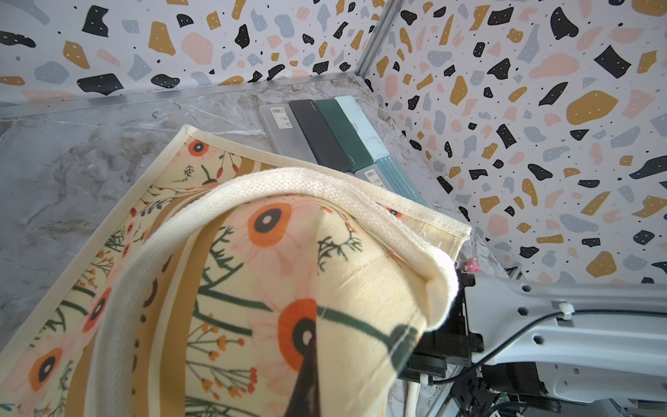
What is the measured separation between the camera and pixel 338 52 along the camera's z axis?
677 mm

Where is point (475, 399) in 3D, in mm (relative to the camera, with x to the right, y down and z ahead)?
(272, 317, 435)

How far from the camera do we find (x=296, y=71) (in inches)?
25.12

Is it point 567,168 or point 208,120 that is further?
point 567,168

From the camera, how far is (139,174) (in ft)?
1.233

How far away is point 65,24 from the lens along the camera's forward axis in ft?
1.084

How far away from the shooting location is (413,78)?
0.688 meters

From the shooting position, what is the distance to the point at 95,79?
1.304ft

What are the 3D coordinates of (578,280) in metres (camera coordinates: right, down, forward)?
(0.640, 0.149, 0.598)

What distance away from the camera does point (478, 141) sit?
63.5 centimetres

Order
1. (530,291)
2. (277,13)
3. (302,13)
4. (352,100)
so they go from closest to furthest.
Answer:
1. (530,291)
2. (277,13)
3. (302,13)
4. (352,100)

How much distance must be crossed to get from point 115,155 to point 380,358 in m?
0.484

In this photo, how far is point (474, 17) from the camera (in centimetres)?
54.6

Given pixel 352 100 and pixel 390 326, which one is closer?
pixel 390 326

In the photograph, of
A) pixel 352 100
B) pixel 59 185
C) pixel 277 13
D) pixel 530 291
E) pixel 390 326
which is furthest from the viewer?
pixel 352 100

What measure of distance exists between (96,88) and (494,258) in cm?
96.0

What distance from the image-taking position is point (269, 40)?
0.526 metres

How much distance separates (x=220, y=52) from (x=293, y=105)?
173 mm

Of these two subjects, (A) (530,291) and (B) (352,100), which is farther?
(B) (352,100)

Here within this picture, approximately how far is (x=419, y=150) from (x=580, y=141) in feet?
1.186

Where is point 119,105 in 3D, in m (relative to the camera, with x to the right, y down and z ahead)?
(-0.369, -0.185, 0.409)

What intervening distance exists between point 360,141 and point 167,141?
40.4 centimetres

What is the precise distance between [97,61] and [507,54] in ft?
2.641
